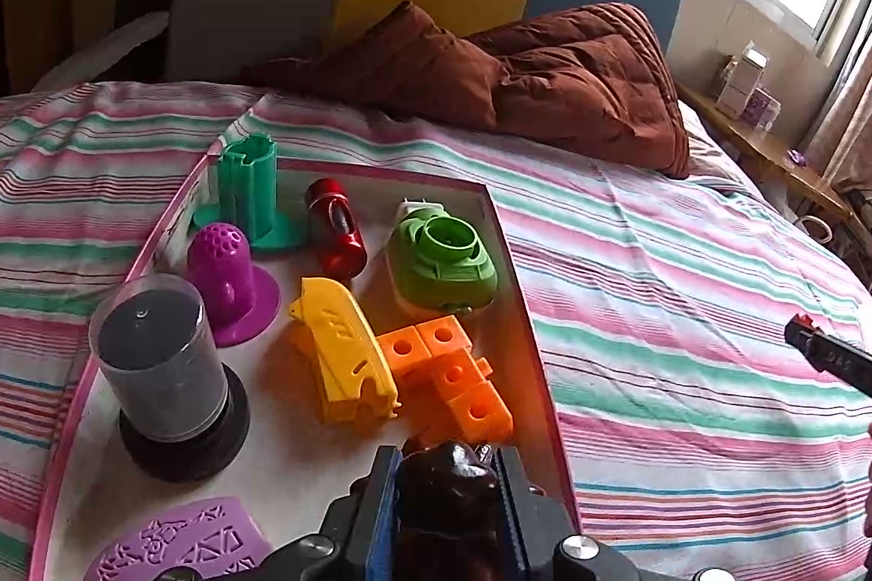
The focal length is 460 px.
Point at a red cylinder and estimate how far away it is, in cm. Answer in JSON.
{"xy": [337, 244], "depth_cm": 23.0}
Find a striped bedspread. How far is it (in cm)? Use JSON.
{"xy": [707, 446], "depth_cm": 23.7}
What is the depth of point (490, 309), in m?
0.241
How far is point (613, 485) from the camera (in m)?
0.202
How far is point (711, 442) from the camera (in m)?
0.241
